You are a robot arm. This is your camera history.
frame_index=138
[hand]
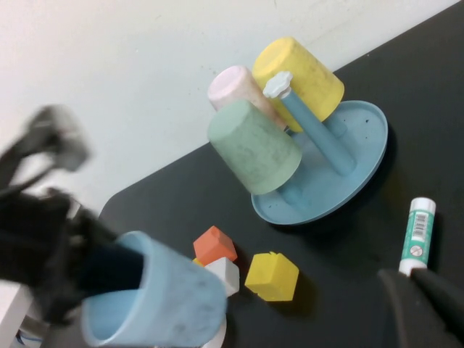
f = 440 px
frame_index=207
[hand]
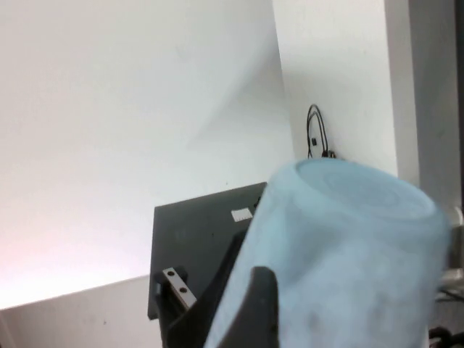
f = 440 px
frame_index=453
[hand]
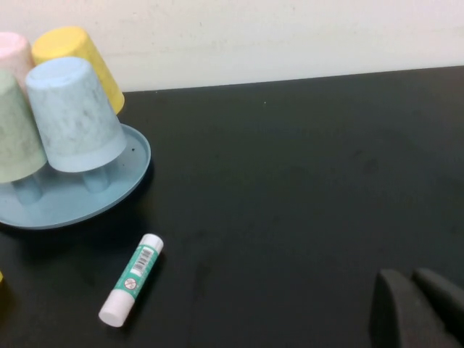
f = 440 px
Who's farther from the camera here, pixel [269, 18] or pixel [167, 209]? pixel [269, 18]
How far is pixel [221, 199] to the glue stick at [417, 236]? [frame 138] 28.8 centimeters
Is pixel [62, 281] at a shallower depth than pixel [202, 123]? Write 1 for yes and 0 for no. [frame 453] 1
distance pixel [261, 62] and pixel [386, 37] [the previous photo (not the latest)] 55.1 centimeters
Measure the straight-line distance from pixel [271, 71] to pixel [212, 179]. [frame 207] 32.0 centimeters
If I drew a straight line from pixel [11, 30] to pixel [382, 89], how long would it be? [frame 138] 51.2 centimeters
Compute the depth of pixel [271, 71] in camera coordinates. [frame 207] 110.4 centimeters
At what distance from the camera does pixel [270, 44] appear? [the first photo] 41.9 centimeters
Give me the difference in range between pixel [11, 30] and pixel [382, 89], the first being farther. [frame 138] 13.8 centimeters
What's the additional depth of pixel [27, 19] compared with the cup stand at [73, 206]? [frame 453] 11.9 centimeters
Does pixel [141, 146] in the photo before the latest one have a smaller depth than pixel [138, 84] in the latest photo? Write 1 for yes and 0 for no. 0
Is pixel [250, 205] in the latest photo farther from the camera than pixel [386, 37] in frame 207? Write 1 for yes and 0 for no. 0
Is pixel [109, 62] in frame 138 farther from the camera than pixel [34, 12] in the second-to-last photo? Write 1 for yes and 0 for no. 0
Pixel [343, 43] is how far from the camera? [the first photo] 56.3 centimeters
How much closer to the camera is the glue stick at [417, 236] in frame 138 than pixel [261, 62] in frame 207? 76.6 centimeters
